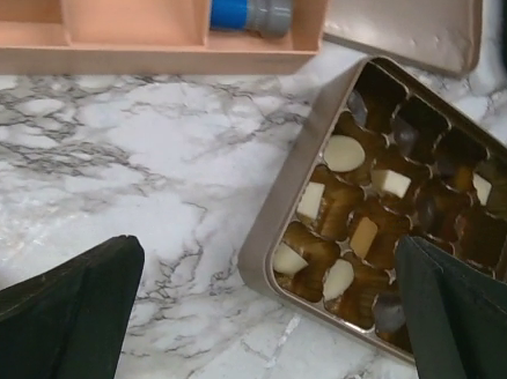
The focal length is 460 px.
Would you say the cream-white chocolate near (308, 208) is less than 30 cm from the gripper's fingertips?
a. No
b. Yes
=> b
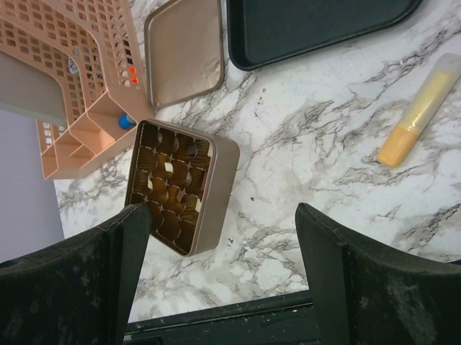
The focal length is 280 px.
Would you say the black tray near (269, 30) is less than 66 cm from the gripper's fingertips?
a. Yes
b. No
=> a
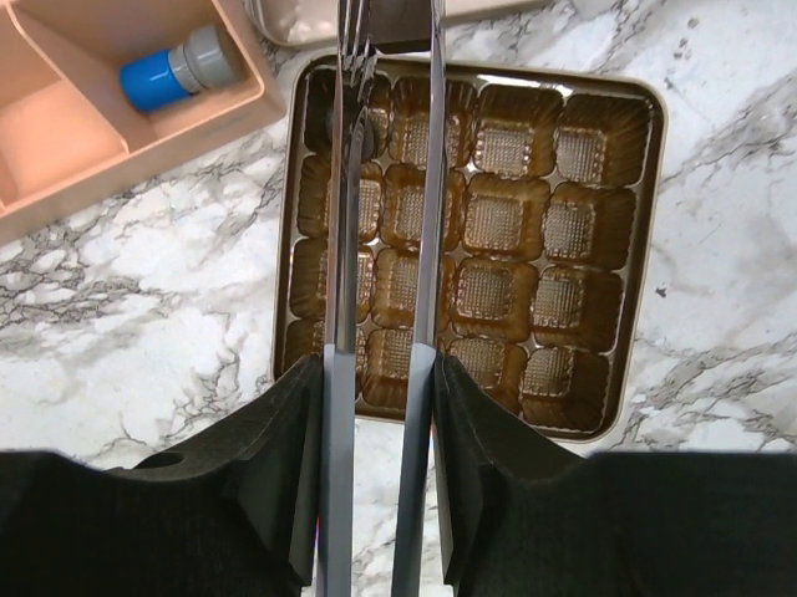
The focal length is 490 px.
Would you say the peach desk organiser near (79, 146) is less than 41 cm from the gripper's fingertips?
a. No
b. Yes
=> b
